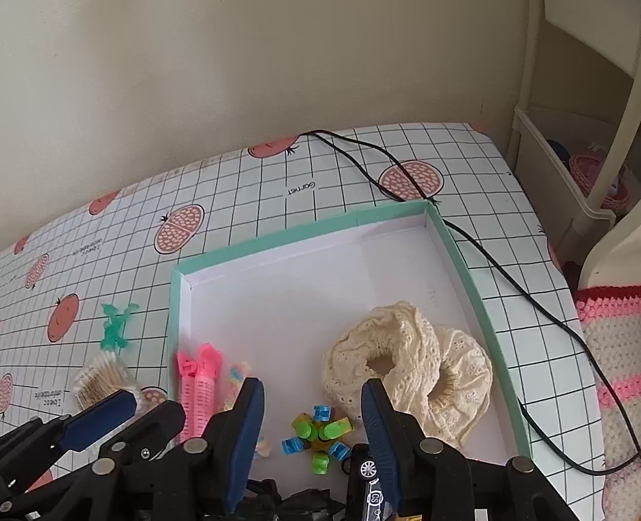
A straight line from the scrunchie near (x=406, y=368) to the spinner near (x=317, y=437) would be 6 centimeters long.
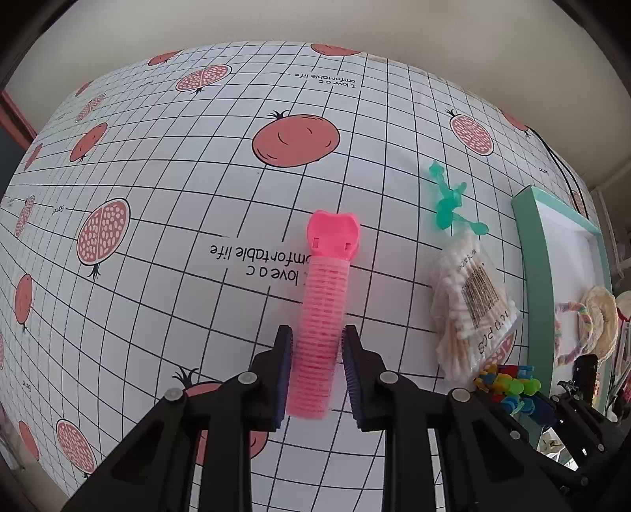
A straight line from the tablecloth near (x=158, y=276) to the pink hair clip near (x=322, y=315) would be 11 centimeters long.
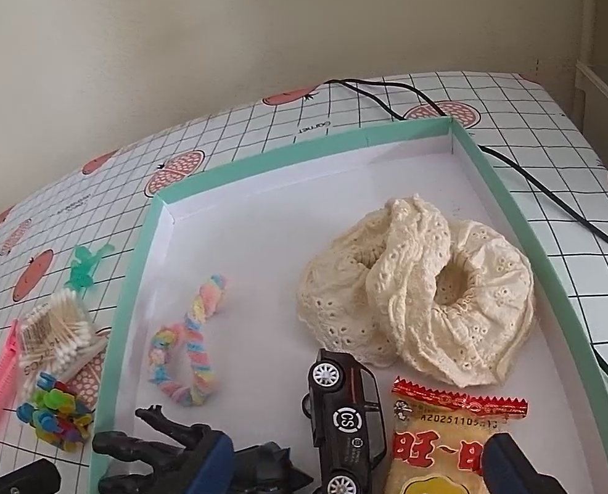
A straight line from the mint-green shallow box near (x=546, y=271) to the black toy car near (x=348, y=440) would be 12 centimeters long.
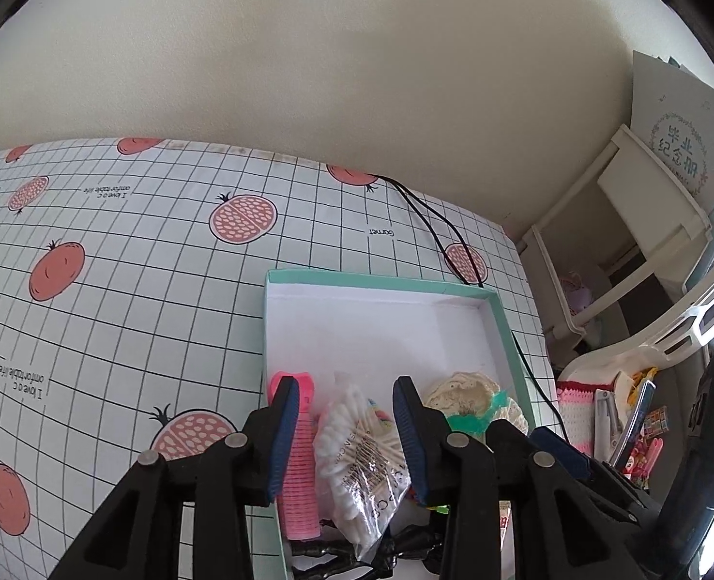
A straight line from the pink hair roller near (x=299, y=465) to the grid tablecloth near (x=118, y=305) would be 18 centimeters long.
